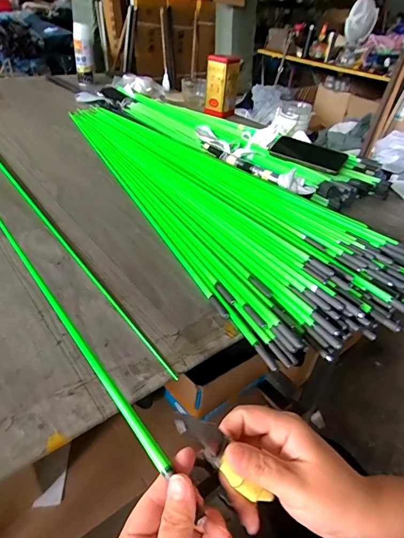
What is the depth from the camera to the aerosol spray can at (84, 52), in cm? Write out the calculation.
Edge pixels: (81, 23), (86, 83)
Actual size parallel to the image plane: about 22.0 cm
Apparent size = sqrt((86 - 81)^2 + (83 - 23)^2) = 60 px
Focal length: about 360 px
Depth = focal length * actual size / apparent size = 360 * 22.0 / 60 = 132.0 cm
